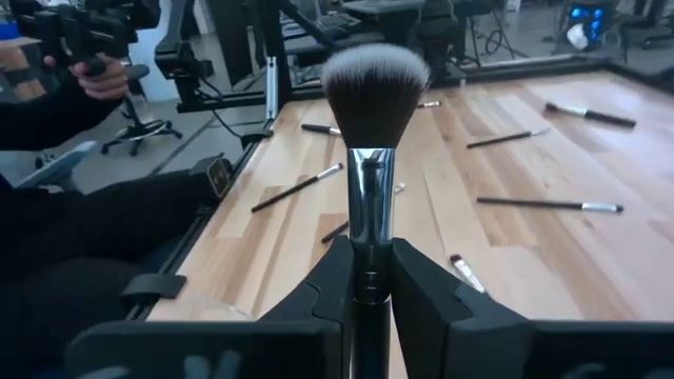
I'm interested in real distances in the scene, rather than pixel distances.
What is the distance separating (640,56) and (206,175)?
4355mm

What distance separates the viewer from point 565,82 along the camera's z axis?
71.8 centimetres

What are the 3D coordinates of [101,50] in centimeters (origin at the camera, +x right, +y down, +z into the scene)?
(-34.6, -20.7, 49.6)

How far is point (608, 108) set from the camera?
1.892 feet

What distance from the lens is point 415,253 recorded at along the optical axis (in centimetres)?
9.4

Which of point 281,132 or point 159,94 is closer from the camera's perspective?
point 281,132

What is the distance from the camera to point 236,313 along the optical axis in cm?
30.3

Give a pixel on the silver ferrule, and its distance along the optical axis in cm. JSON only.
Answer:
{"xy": [368, 211], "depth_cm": 9.4}

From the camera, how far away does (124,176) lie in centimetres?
278.0

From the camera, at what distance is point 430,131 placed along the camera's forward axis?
58.8 centimetres

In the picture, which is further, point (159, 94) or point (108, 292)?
point (159, 94)

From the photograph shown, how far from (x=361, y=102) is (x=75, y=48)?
570mm

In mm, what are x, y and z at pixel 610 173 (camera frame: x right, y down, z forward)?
(333, -23, 417)

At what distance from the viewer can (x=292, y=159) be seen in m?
0.561

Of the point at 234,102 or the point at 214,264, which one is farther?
the point at 234,102

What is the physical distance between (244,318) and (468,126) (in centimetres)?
47.3

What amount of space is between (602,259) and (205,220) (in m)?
0.427

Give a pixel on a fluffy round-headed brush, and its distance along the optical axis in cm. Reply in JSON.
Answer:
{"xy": [375, 78], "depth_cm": 8.5}

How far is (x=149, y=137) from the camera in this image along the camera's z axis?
11.231ft
